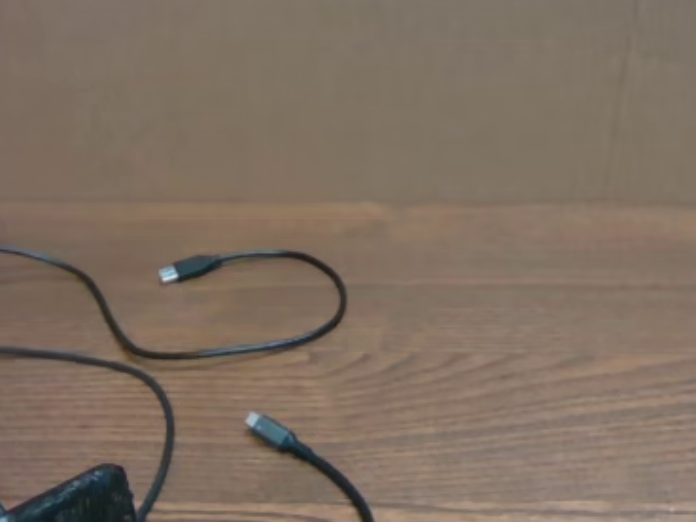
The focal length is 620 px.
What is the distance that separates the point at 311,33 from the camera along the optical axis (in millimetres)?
567

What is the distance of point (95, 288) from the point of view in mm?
502

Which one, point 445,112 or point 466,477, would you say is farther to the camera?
point 445,112

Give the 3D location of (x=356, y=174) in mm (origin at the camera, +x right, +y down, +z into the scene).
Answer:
(11, -85, 622)

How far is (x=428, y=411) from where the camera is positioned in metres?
0.350

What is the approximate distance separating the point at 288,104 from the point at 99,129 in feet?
0.615

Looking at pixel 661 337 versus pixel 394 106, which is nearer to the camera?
pixel 661 337

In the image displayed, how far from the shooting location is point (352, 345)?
0.413 meters

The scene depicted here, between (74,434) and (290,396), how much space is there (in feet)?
0.386

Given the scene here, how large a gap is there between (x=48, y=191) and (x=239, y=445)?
449 millimetres

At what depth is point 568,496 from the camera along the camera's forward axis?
0.936 feet

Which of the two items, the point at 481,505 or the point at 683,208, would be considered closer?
the point at 481,505

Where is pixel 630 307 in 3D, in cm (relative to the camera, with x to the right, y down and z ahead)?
(20.8, 3.4, 42.6)

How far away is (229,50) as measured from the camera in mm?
585

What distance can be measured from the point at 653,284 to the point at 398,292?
0.659 feet

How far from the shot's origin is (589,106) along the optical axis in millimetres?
558

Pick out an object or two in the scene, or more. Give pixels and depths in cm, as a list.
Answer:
- dark plug [269, 432]: 33.9 cm
- silvery plug [182, 271]: 51.2 cm

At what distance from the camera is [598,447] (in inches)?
12.27
